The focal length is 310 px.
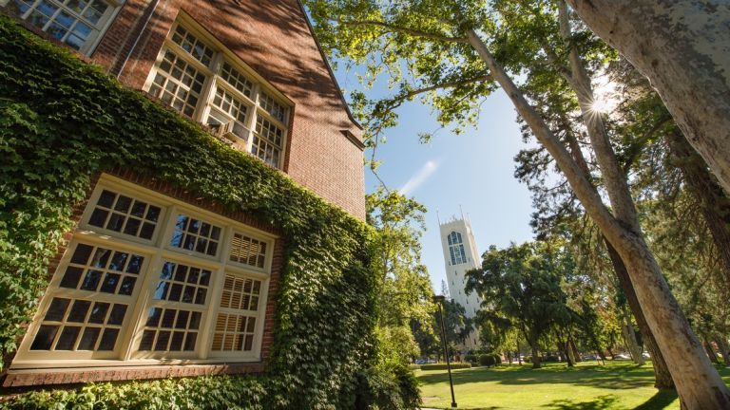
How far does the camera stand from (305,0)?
12844 mm

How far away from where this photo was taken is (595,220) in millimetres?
6188

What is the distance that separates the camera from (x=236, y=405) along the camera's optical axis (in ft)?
14.2

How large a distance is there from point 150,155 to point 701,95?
19.0 feet

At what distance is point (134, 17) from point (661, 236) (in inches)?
638

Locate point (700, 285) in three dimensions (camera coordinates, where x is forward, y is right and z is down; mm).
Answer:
(11383, 12238, 2934)

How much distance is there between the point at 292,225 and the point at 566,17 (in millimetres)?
9669

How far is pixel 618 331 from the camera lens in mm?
33688

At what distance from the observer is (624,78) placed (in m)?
9.16

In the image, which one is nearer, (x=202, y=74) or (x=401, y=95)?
(x=202, y=74)

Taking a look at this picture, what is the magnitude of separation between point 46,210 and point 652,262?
885 centimetres

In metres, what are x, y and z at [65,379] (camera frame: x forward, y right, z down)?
(3.24, -3.12, 1.81)

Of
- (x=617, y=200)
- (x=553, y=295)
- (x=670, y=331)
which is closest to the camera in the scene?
(x=670, y=331)

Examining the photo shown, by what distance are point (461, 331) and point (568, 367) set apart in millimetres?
44228

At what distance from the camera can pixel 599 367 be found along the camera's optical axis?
26.8 m

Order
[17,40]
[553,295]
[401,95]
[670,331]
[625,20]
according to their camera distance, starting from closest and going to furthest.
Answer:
[625,20], [17,40], [670,331], [401,95], [553,295]

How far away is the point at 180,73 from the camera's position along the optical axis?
6.31m

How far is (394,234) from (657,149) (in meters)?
17.0

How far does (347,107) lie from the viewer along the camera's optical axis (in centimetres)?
1107

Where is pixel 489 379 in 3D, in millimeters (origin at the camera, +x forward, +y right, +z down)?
(21906, 8719, 12260)

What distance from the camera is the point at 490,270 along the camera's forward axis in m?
33.0

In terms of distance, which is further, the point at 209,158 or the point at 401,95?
the point at 401,95

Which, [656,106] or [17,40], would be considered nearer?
[17,40]
